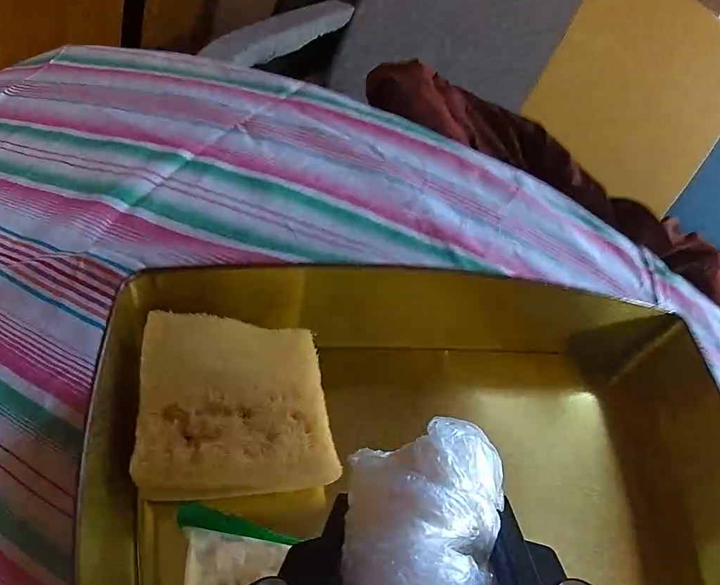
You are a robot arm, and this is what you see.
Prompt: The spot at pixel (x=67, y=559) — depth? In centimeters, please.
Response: Estimated at 11.1 cm.

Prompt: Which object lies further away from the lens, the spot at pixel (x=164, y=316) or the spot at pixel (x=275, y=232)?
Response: It would be the spot at pixel (x=275, y=232).

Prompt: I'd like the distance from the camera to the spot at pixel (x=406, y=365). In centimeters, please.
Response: About 19.5 cm.

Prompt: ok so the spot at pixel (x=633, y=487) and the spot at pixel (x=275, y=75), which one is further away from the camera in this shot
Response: My answer is the spot at pixel (x=275, y=75).

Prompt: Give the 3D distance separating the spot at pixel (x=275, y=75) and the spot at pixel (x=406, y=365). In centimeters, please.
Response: Roughly 32.4 cm.

